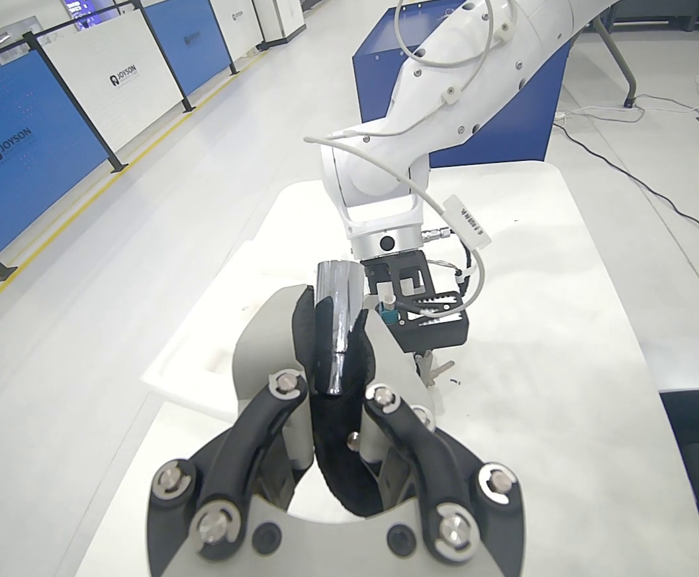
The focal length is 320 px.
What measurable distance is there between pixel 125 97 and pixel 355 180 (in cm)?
407.5

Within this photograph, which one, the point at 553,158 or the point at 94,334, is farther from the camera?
the point at 553,158

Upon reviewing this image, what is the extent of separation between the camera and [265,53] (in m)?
5.304

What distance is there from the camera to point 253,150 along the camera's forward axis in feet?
8.605

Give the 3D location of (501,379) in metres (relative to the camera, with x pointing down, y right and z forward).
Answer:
(0.104, 0.176, 0.362)

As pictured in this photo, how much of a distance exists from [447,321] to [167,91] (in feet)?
15.417

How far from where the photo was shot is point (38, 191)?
7.757 ft

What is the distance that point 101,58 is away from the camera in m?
2.850

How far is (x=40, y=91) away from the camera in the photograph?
233.2 centimetres

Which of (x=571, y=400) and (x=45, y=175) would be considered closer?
(x=571, y=400)

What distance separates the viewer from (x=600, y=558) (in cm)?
23.2

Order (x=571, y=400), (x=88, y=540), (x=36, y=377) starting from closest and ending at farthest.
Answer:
(x=571, y=400) < (x=88, y=540) < (x=36, y=377)

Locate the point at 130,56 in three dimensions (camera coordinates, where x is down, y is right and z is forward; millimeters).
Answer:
(-2378, -2227, 3157)

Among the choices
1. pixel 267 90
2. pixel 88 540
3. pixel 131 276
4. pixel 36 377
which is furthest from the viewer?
pixel 267 90

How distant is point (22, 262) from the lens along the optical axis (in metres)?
2.175

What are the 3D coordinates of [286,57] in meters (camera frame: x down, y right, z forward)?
(-3.358, -0.918, 4.731)

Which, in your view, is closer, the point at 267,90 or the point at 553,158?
the point at 553,158

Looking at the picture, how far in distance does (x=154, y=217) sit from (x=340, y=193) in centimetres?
234.0

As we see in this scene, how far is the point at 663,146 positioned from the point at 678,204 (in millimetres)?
553

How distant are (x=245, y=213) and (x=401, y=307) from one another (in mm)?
1906

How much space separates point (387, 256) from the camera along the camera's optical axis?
30.6 centimetres

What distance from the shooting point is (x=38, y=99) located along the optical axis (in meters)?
2.323

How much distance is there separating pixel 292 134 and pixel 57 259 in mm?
1992
